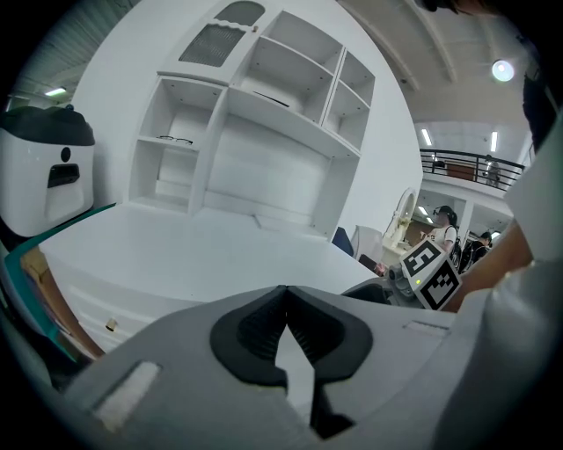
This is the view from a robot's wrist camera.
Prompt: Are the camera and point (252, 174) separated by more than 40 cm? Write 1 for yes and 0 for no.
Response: 1

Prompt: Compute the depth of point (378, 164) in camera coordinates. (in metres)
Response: approximately 1.033 m

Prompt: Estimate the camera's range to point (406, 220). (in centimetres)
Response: approximately 133.0 cm

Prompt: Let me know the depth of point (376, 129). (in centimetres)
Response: approximately 89.7 cm

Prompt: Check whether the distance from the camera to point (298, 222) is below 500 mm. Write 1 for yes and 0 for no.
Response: 0

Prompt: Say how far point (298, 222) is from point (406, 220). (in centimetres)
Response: approximately 152.7 cm

